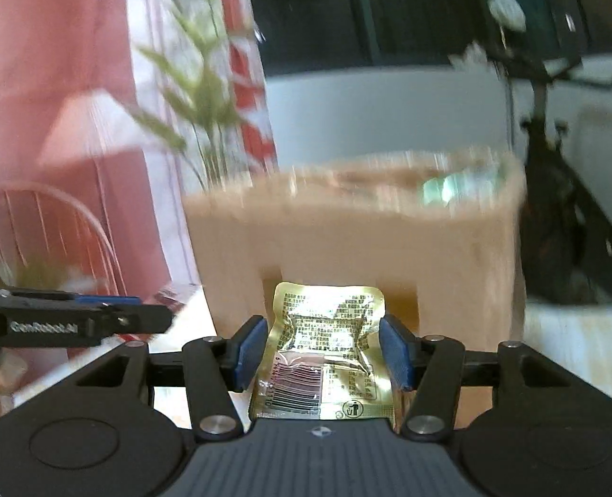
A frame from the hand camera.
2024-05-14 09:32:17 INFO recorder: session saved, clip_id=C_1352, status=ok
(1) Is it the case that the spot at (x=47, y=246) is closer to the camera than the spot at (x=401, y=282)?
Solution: No.
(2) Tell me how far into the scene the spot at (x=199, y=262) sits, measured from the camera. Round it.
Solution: 35cm.
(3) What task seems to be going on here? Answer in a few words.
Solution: Moving a packet with a gripper
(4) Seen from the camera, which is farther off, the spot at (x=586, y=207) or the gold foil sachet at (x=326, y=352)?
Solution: The spot at (x=586, y=207).
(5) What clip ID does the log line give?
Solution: C_1352
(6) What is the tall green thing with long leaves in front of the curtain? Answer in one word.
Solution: Plant
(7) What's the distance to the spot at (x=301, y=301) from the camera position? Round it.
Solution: 14cm.
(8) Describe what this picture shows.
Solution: A gripper with blue-padded fingers holds a shiny gold packet in front of a cardboard box, with a plant and a pink curtain in the background.
